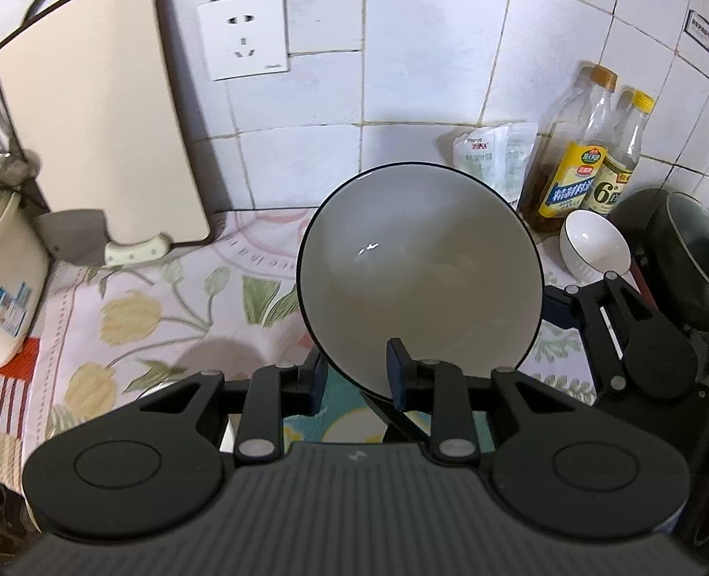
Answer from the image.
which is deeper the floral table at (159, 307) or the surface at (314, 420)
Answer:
the floral table at (159, 307)
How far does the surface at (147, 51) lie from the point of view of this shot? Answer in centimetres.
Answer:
23.2 cm
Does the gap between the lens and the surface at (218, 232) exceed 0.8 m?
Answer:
no
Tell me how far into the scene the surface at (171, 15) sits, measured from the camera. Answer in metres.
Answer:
0.223 m
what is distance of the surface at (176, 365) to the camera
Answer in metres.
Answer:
0.342 m
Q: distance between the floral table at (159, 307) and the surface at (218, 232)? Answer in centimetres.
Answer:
13.1 cm
